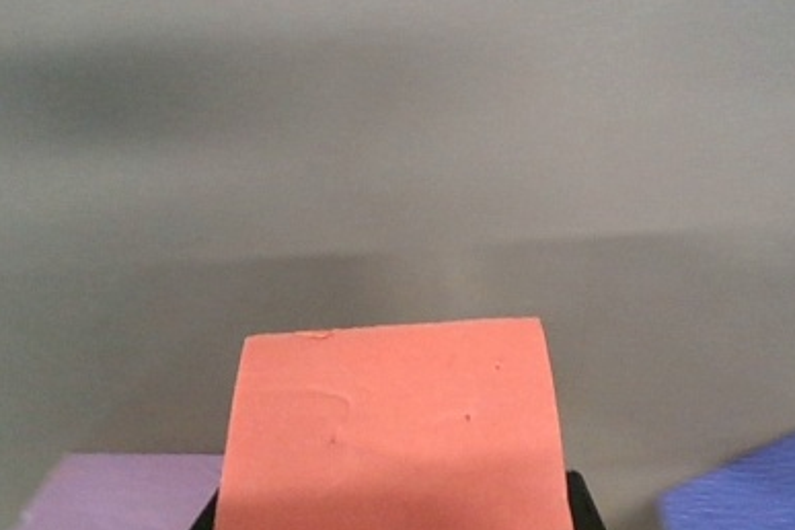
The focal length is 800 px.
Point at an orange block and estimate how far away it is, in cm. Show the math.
Position in the image: (397, 491)
Endpoints: (221, 491), (563, 465)
Size in pixels = √((563 − 221)² + (491 − 465)²) = 343 px
Actual size ≈ 5.7 cm
Distance from the camera = focal length × actual size ÷ size in pixels = 800 × 5.7 ÷ 343 = 13.3 cm
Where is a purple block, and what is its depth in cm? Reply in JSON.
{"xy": [109, 508], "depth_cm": 24.3}
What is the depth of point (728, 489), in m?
0.259
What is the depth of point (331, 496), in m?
0.128
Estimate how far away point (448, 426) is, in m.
0.139
